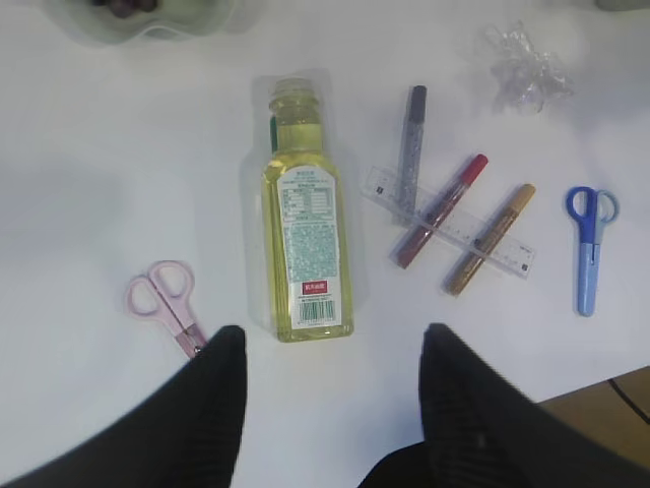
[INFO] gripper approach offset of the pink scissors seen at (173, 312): 24 cm
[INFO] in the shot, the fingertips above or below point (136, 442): Above
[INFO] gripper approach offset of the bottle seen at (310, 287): 22 cm
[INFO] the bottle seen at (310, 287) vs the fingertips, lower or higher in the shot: Higher
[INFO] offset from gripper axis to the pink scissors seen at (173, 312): 12 cm left and 13 cm down
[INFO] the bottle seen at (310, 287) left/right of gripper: Left
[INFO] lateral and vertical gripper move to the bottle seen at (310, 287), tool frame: 2 cm left and 10 cm down
